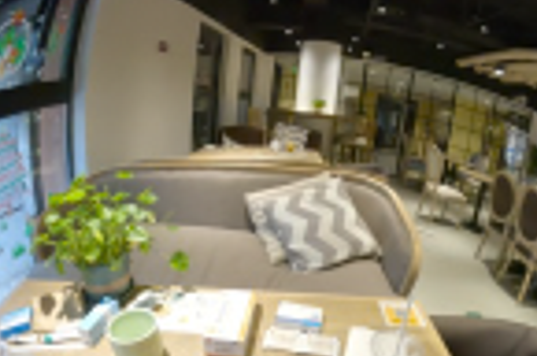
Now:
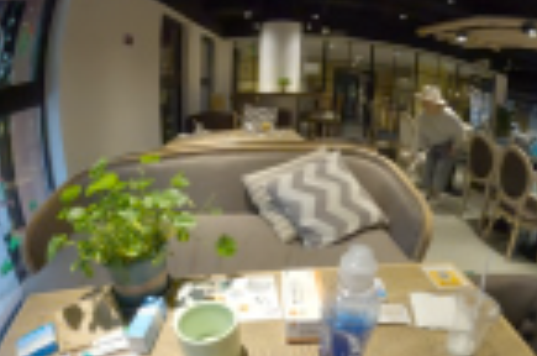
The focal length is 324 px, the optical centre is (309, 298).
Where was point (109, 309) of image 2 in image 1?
[75, 303]
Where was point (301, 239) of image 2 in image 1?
[289, 261]
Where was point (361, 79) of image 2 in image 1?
[403, 108]
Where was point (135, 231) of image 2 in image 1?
[95, 239]
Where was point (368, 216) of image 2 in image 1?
[360, 246]
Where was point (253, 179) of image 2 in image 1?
[253, 198]
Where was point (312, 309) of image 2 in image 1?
[230, 330]
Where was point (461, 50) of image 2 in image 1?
[499, 84]
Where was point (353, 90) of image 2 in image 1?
[394, 118]
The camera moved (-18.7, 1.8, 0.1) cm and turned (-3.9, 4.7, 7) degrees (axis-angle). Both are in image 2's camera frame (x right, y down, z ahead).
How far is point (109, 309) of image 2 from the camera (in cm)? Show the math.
In image 1: (75, 303)
Lens distortion: too large to triangulate
Depth ~ 56.6 cm
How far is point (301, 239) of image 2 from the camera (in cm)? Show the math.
In image 1: (289, 261)
Lens distortion: small
With the camera's turn undone = (289, 261) rotated by (3.9, -4.7, -7) degrees = (256, 242)
Disparity in x = 256 - 301 = -45 px
Pixels from centre = 256 - 309 = -53 px
Depth = (focal length * move right - pixels from centre * move ahead) / disparity = (324 * (-18.7) - (-53) * 0.1) / (-45) = (-6058.8 - (-5.3)) / (-45) = -6053.5 / (-45) = 134.5 cm
